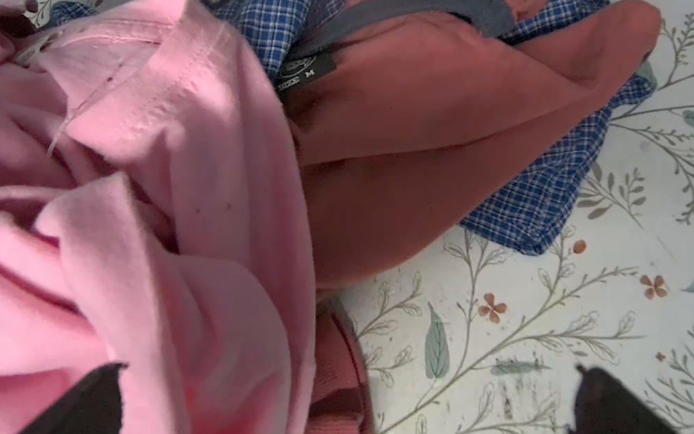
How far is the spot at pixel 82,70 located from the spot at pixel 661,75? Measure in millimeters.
308mm
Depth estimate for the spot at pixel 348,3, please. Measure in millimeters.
231mm
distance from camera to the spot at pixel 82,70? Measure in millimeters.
174mm
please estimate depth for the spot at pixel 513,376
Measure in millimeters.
257mm
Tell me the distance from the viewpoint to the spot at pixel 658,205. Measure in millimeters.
258mm
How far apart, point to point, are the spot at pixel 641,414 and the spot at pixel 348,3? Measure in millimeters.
206mm
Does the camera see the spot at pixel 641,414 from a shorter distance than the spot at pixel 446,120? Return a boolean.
True
